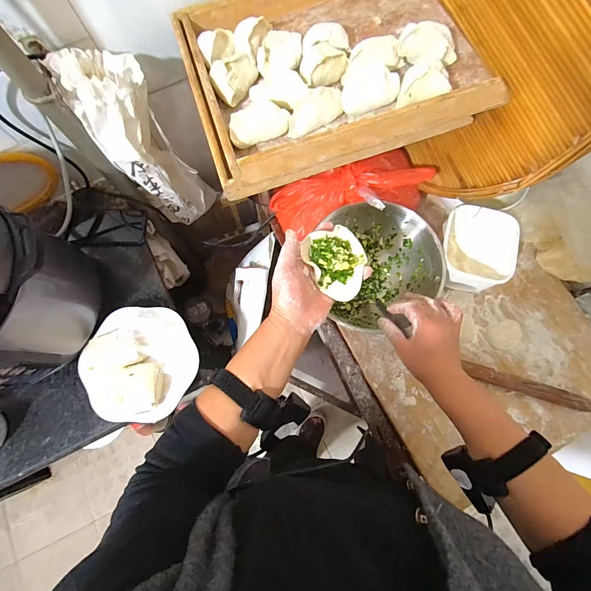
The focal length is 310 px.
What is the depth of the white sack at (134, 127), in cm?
59.2
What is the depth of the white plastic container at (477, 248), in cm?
54.1
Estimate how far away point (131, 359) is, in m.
0.524
